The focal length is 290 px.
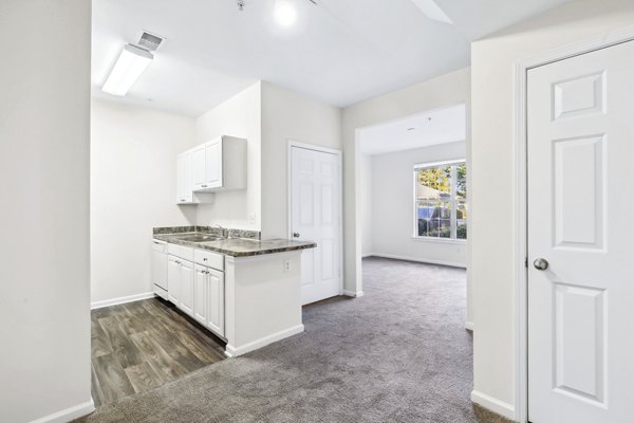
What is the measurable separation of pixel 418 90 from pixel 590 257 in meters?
2.69

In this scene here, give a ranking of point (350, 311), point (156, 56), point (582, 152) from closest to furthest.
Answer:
point (582, 152), point (156, 56), point (350, 311)

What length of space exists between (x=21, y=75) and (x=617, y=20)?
3.18 m

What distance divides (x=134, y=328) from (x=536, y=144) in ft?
13.1

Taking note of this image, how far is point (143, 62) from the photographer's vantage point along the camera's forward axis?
2.94 m

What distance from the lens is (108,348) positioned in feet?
9.14

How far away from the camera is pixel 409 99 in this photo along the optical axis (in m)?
3.69

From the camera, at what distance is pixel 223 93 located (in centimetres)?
388

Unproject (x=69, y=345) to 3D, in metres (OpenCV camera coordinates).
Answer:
(-1.52, 0.82, 1.81)

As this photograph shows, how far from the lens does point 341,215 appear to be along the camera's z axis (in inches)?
177

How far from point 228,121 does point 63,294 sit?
114 inches

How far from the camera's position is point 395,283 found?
16.7 ft

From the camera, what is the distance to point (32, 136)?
1.71 m

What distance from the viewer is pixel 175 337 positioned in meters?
3.00

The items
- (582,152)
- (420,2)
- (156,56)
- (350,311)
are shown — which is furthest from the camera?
(350,311)

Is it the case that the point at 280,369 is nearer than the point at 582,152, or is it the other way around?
the point at 582,152

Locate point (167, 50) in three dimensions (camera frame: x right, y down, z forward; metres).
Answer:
(-1.44, -1.56, 2.83)

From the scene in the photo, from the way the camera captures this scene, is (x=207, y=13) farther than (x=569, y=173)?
Yes

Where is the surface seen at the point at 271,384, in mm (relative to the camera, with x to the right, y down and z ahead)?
(-338, 1271, 2160)

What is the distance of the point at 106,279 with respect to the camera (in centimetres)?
402

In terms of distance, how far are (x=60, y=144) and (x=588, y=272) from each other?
3.08m

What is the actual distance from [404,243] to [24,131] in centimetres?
712
